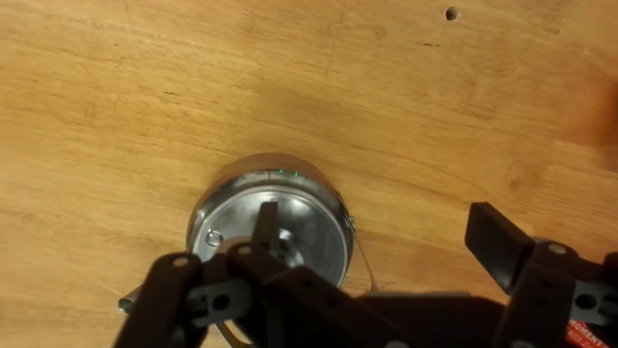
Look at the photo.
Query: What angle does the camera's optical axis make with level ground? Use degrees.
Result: 74°.
